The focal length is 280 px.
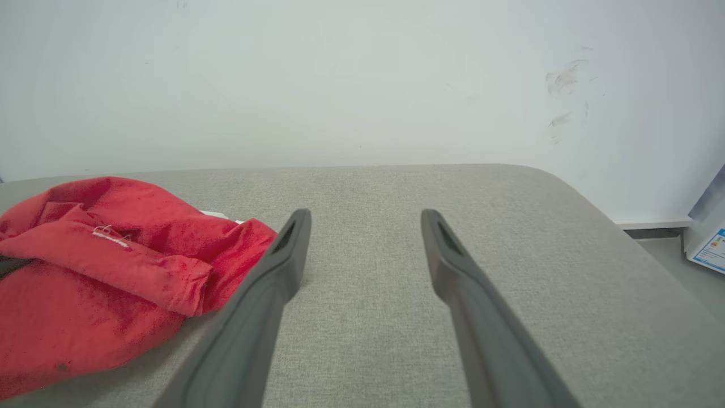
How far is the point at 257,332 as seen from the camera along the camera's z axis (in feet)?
0.217

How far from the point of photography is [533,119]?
0.591 metres

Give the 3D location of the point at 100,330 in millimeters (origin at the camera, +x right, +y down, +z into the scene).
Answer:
(-174, 87, 175)

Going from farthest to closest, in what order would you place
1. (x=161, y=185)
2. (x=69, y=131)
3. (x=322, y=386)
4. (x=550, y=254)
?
(x=69, y=131)
(x=161, y=185)
(x=550, y=254)
(x=322, y=386)

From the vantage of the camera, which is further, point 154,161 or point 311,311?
point 154,161

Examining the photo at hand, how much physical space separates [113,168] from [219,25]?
1.444ft

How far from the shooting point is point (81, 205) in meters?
0.202

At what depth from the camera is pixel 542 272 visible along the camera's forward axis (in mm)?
269

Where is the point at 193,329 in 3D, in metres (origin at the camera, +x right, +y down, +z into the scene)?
(-0.136, 0.105, 0.219)

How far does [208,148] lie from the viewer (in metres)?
0.618

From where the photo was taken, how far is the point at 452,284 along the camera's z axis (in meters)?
0.077

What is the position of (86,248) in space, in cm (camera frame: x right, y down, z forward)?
(-18.3, 3.2, 17.6)

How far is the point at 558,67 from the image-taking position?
0.535 meters

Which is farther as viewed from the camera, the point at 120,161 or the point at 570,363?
the point at 120,161

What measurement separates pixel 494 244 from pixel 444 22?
420mm

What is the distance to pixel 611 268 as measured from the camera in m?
0.276

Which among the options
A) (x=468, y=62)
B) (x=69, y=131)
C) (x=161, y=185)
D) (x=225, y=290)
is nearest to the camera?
(x=225, y=290)

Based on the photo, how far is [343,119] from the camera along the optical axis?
1.924 feet

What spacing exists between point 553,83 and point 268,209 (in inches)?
23.76

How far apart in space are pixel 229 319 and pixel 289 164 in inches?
23.59

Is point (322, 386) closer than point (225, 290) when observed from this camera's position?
Yes

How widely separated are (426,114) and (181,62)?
49.8 centimetres

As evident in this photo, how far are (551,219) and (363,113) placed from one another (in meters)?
0.394
